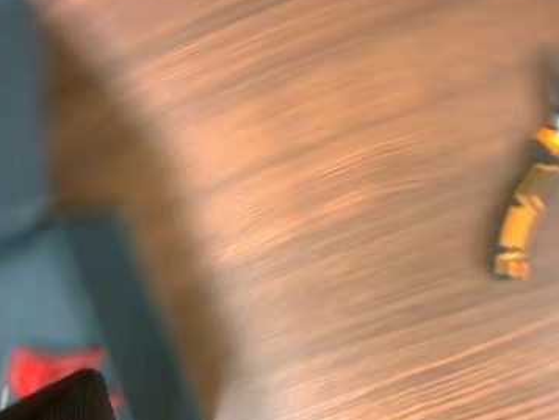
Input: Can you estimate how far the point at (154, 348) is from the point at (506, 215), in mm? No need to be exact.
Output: 253
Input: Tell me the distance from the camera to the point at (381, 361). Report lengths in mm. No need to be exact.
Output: 352
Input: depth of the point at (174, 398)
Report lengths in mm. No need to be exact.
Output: 352
